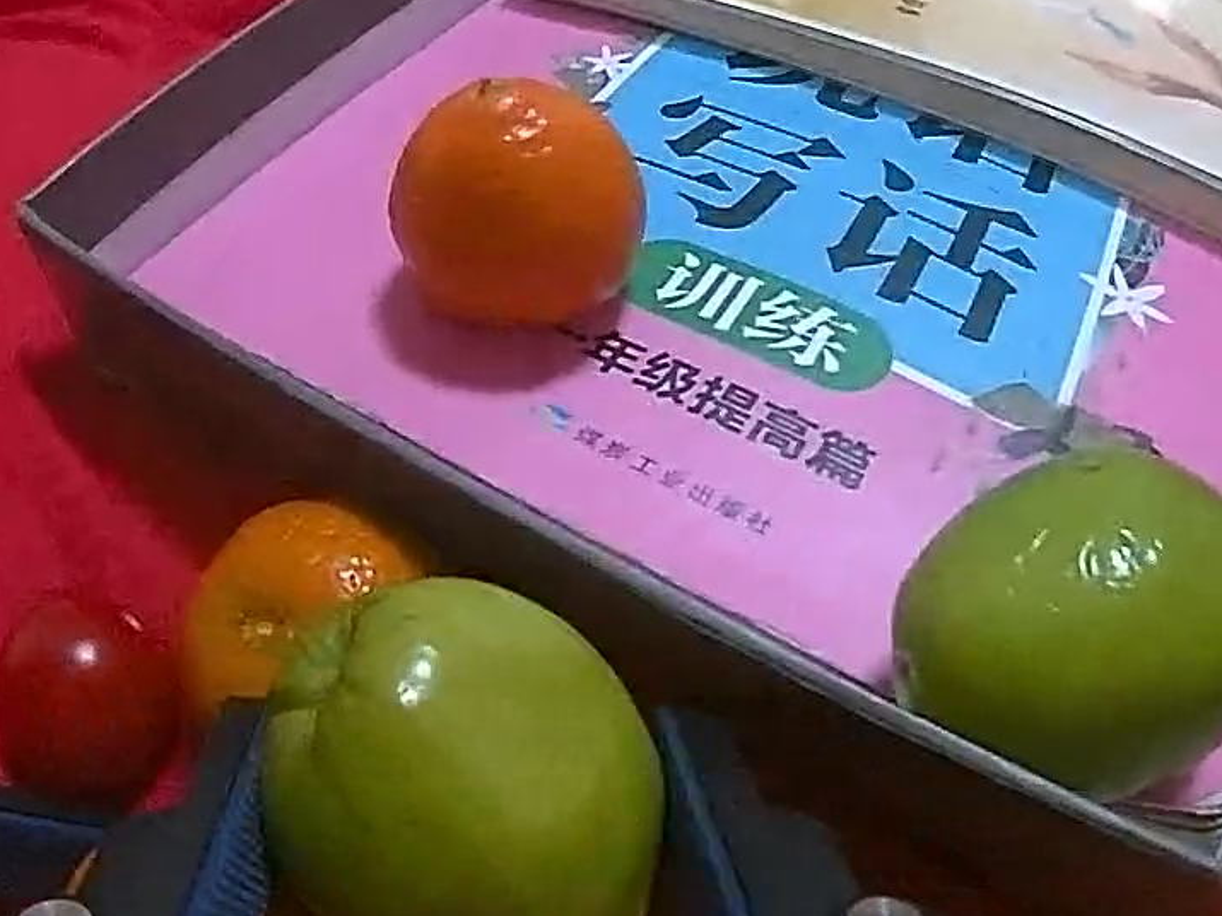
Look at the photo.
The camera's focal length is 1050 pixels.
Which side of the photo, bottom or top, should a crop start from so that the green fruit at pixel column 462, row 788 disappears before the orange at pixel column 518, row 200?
Bottom
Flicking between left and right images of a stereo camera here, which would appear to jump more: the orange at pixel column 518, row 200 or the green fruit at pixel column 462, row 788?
The green fruit
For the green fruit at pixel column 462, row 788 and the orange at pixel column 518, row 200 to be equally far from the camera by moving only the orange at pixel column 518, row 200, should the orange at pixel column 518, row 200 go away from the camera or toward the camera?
Toward the camera
